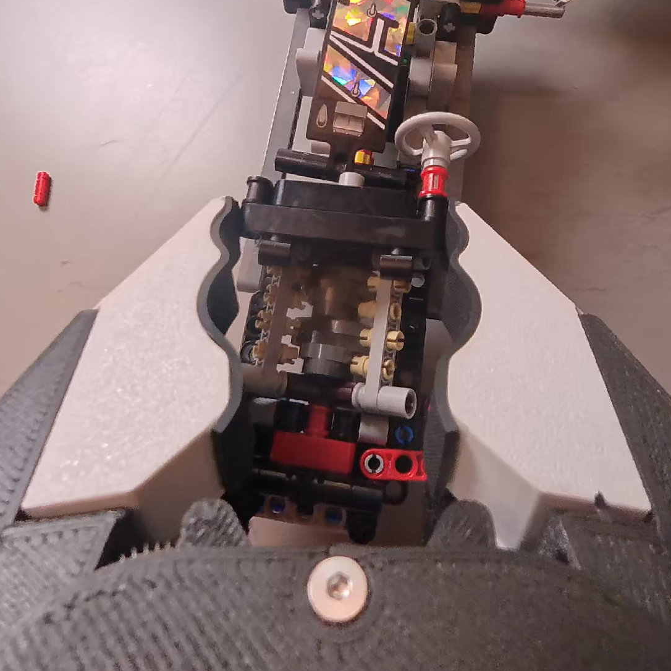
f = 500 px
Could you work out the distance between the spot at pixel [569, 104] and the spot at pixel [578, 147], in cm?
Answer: 2.4 centimetres
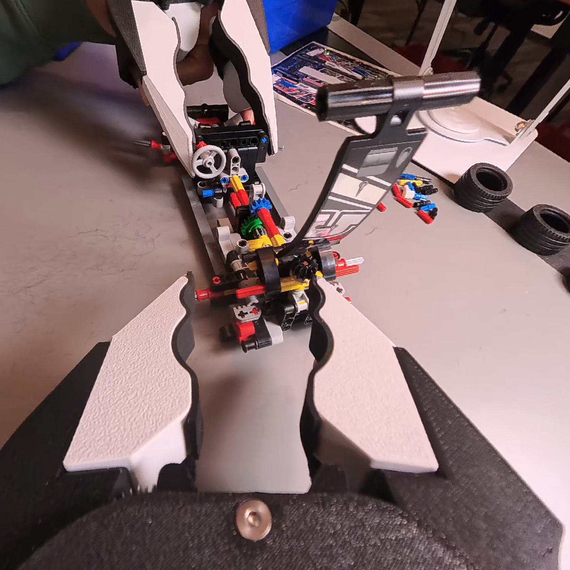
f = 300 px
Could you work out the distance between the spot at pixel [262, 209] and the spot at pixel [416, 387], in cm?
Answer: 14.7 centimetres
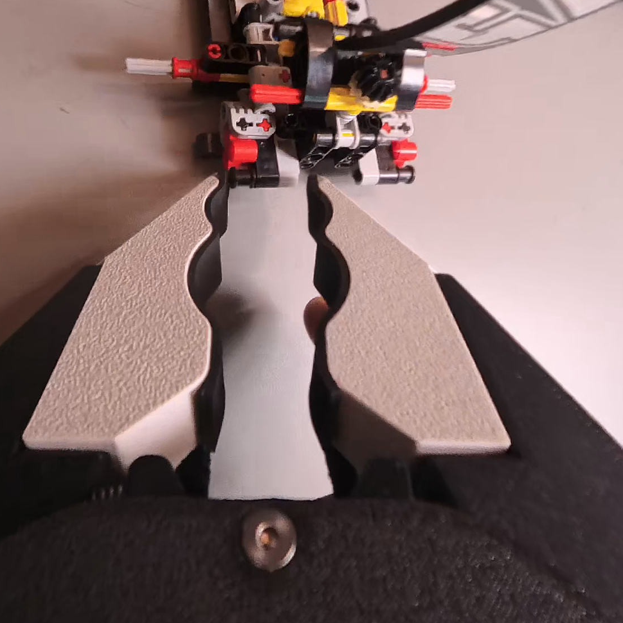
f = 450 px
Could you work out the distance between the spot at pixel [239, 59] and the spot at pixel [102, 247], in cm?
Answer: 7.8 centimetres
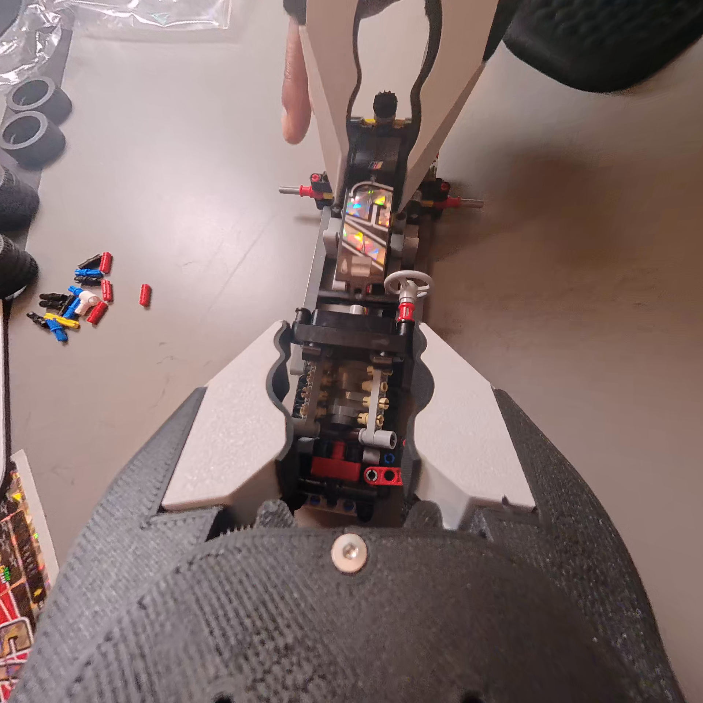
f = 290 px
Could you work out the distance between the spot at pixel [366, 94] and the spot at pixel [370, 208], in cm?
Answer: 17.6 centimetres
